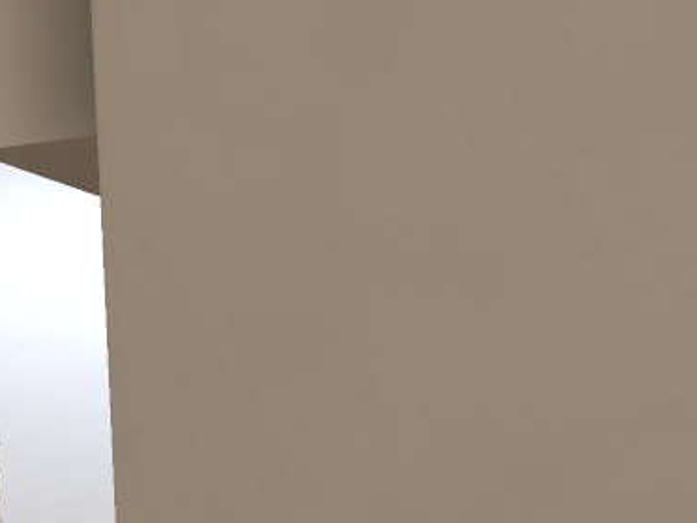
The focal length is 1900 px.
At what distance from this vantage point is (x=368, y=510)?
89.2cm

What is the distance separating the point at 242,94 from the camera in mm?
859

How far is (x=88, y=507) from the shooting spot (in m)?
1.081

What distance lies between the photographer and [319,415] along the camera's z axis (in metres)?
0.887

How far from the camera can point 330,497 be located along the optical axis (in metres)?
0.896

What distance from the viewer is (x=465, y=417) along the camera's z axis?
0.867 meters

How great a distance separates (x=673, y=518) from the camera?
851 mm

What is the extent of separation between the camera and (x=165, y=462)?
3.003 ft
